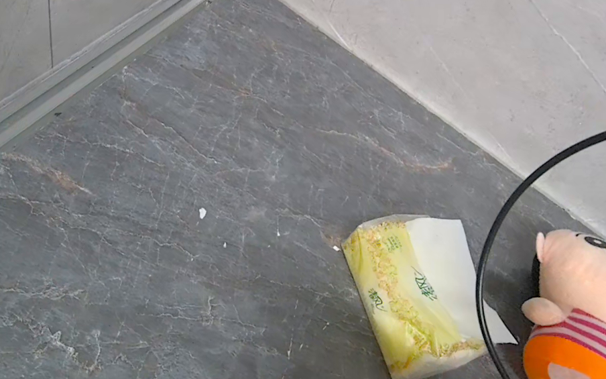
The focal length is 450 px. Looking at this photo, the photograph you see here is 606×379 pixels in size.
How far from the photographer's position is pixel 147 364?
11.82 inches

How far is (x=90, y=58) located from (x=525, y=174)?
0.56 meters

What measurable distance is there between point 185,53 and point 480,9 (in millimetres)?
338

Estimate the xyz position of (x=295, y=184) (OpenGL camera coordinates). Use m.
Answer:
(-0.009, 0.003, -0.449)

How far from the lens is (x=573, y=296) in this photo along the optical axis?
43.3 centimetres

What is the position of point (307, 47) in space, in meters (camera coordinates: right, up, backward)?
(0.002, 0.162, -0.580)

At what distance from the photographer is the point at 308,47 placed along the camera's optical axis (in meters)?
0.58

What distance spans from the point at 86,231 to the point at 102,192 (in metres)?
0.04

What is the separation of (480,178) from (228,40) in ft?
1.11

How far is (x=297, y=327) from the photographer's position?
0.36 m

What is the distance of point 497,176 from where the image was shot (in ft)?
1.94

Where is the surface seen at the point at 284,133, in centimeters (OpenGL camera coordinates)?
(-2.2, 5.4, -48.2)

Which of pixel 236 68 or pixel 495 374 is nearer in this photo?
pixel 495 374

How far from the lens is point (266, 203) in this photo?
0.42 metres

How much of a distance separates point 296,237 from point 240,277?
0.07 metres

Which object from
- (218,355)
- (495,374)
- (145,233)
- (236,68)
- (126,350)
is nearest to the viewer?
(126,350)

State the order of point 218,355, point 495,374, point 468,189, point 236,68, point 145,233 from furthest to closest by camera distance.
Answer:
point 468,189 → point 236,68 → point 495,374 → point 145,233 → point 218,355

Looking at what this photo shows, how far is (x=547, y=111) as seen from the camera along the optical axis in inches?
23.21

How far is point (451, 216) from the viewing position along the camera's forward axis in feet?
1.69

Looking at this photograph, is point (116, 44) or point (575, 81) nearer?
point (116, 44)

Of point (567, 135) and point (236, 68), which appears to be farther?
point (567, 135)

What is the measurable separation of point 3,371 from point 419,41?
55.3 cm

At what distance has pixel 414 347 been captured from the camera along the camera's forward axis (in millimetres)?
359
